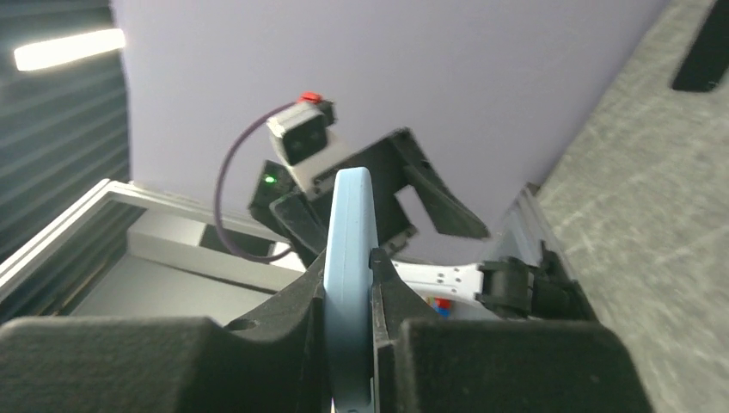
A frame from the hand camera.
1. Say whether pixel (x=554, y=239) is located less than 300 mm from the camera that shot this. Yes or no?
No.
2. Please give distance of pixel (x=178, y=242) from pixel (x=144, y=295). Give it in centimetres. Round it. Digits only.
51
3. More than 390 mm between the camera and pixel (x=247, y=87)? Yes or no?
Yes.
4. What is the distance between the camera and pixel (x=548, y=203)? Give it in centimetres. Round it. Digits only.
74
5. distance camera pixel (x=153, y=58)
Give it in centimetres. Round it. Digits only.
71
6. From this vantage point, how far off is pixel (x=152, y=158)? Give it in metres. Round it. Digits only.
0.84
